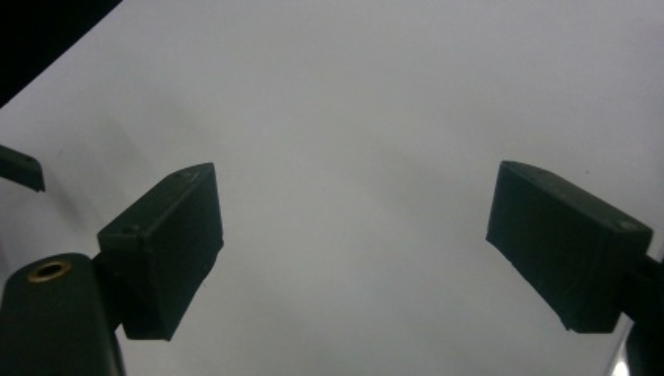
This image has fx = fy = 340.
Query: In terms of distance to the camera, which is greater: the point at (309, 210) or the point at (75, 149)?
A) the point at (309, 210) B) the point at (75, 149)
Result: B
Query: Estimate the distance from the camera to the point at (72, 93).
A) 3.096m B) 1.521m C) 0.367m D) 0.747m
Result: C
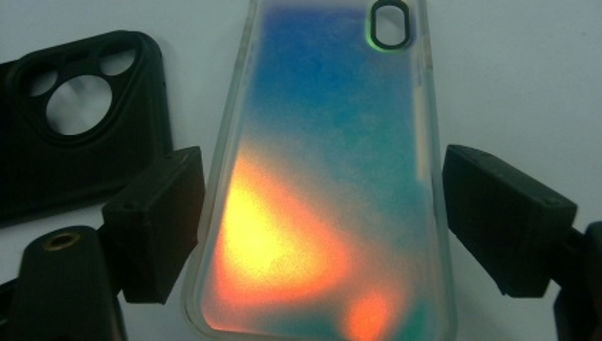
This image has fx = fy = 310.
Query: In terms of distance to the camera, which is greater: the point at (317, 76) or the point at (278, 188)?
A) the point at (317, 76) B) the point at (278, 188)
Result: A
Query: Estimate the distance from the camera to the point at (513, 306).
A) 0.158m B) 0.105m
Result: B
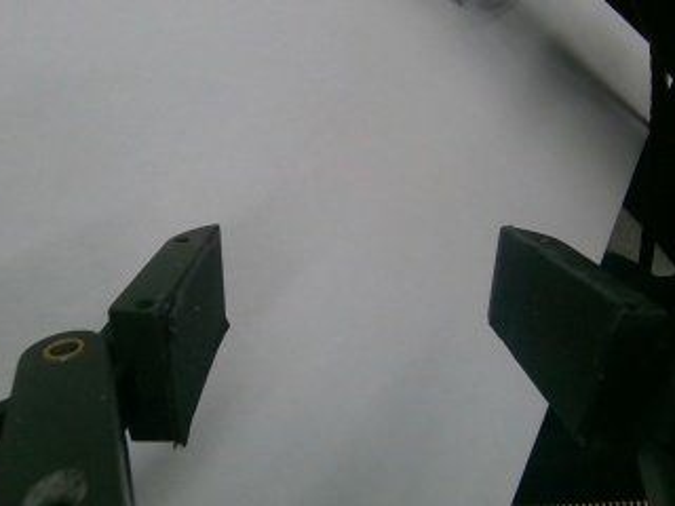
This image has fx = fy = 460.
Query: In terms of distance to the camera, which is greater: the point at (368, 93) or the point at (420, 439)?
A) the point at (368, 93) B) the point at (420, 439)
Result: A
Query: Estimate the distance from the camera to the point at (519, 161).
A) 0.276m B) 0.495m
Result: A
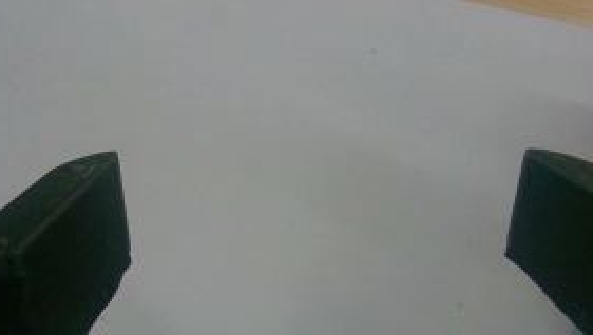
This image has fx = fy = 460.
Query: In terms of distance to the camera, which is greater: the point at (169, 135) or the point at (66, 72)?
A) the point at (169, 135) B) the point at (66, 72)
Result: B
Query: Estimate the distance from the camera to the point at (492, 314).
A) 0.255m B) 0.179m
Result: B
